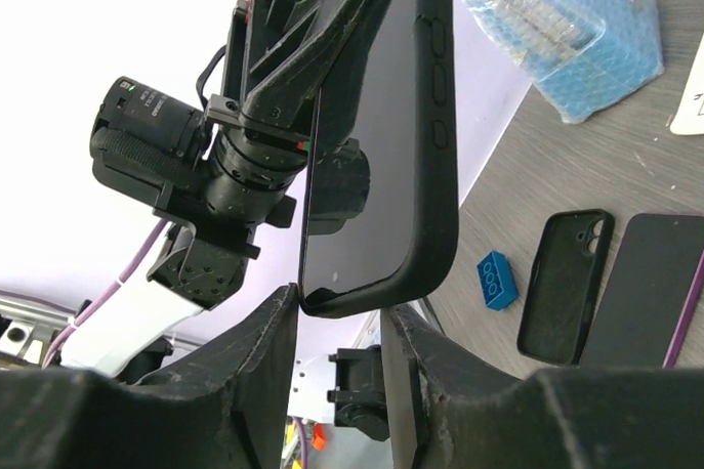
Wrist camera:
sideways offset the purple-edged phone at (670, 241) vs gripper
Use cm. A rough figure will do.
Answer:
Right 25 centimetres
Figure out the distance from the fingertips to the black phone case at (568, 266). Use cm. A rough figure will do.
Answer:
35 centimetres
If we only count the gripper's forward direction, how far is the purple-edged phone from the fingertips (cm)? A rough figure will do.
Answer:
14 centimetres
